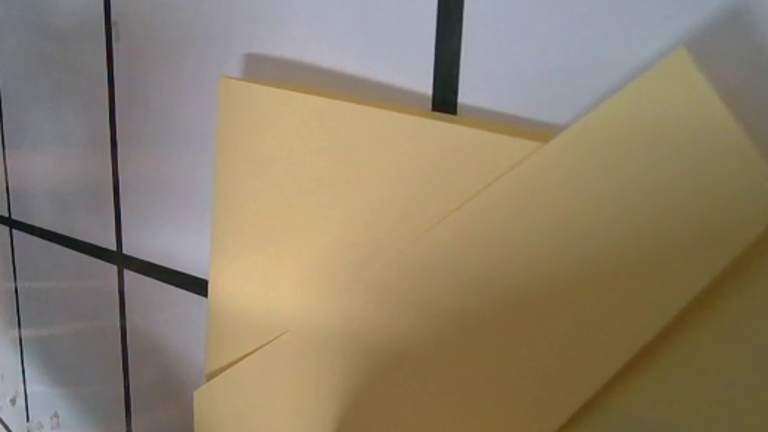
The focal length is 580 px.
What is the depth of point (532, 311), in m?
0.065
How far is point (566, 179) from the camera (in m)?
0.060
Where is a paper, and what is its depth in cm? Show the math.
Pixel: (457, 353)
Opposite edges: (420, 238), (557, 428)
Size in pixels = √((557 - 420)² + (428 - 238)²) = 234 px
Physical size ≈ 2.8 cm
Depth = focal length · physical size / size in pixels = 580 · 2.8 / 234 = 6.9 cm
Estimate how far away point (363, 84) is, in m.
0.083
